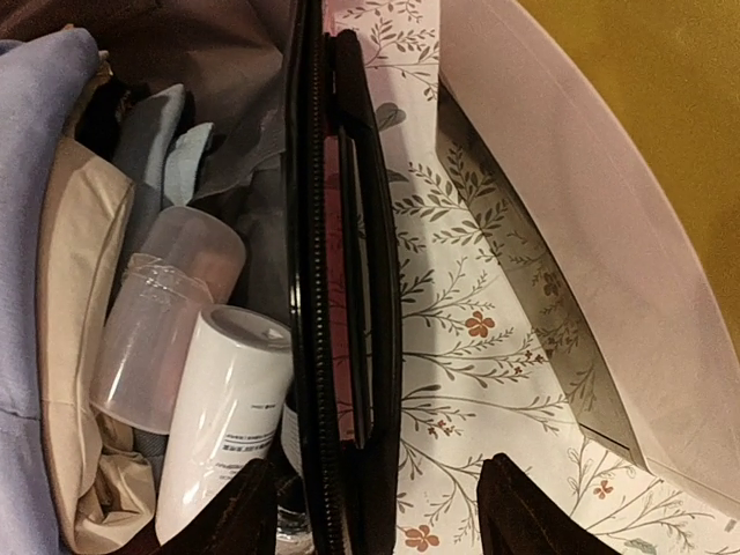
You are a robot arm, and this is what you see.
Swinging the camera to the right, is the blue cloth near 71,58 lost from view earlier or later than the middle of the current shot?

earlier

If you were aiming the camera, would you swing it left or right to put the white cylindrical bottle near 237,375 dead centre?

left

